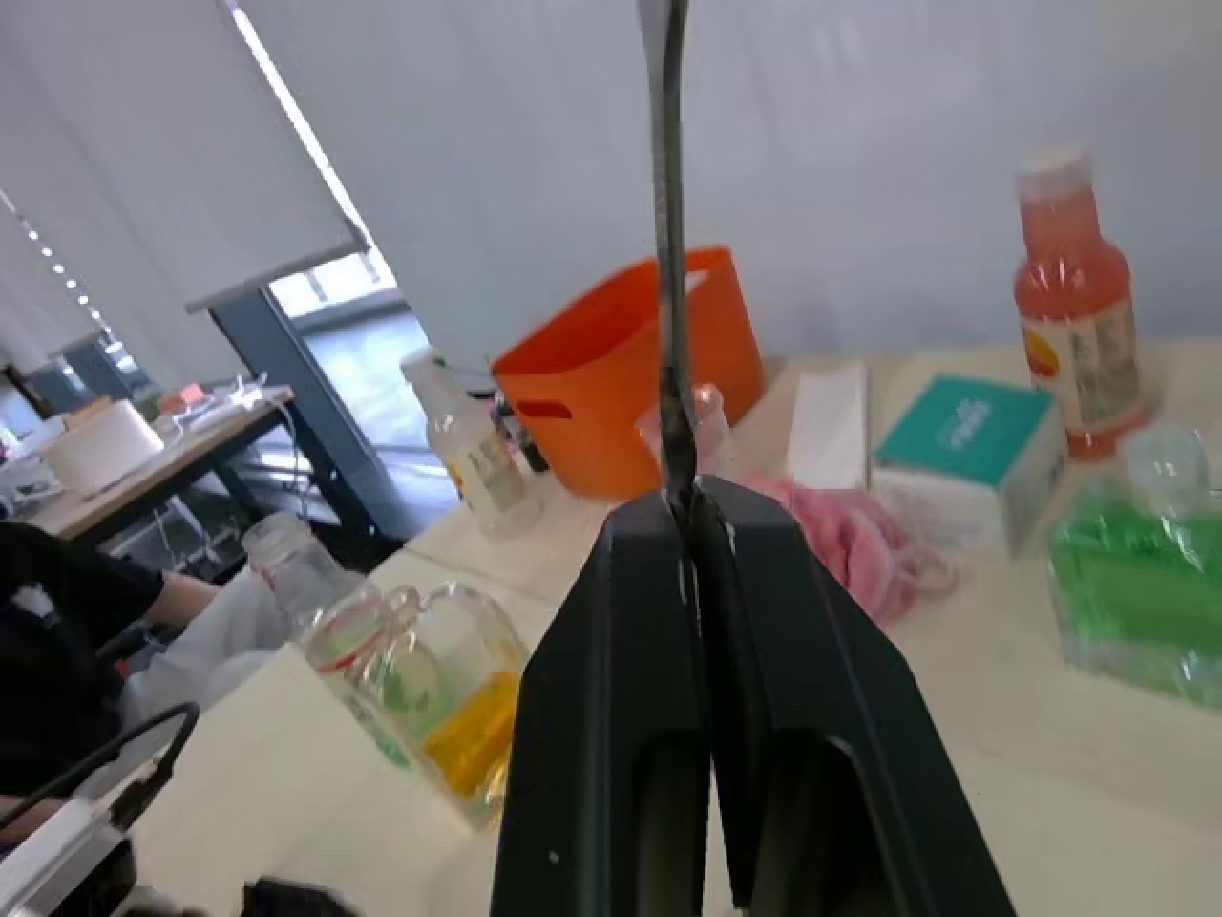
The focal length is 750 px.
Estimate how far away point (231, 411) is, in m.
1.861
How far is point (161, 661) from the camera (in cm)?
101.4
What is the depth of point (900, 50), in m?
0.673
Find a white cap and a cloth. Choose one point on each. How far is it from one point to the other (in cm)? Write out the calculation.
White cap: at (1058, 172), depth ≈ 42.0 cm
Cloth: at (888, 572), depth ≈ 44.8 cm
Gap in the image plane ≈ 24.5 cm
Depth gap = 44.8 − 42.0 = 2.8 cm
Total distance = √(gap in the image plane² + depth gap²) = √(24.5² + 2.8²) = 24.7 cm
